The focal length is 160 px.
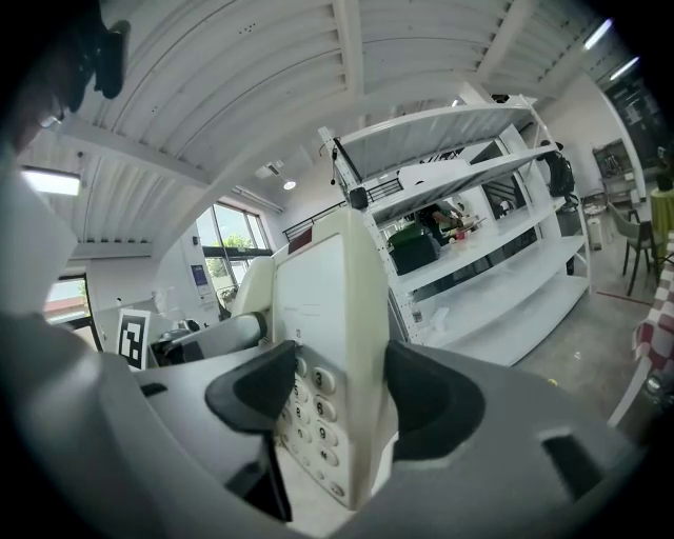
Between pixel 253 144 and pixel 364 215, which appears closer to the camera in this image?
pixel 364 215

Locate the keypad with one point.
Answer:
[306, 405]

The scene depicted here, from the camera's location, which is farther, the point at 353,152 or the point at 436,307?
the point at 436,307

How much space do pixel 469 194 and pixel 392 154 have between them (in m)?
3.447

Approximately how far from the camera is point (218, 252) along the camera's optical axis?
381.8 cm

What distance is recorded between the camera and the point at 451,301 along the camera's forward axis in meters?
1.018

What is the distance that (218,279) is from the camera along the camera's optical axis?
142.47 inches

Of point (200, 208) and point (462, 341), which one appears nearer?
point (462, 341)

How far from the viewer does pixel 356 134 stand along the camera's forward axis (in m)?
0.728

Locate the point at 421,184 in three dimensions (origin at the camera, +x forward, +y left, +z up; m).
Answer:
(0.695, -0.418, 0.400)

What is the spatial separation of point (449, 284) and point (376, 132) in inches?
73.83

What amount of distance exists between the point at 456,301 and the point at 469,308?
16.0cm

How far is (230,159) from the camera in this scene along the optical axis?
1.408 metres

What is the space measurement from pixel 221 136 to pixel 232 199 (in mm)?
4841

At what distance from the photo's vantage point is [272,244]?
21.801ft

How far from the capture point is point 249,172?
1561mm

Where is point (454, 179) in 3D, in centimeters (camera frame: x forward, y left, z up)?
(66.5, -60.9, 44.6)

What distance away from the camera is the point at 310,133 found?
4.567ft
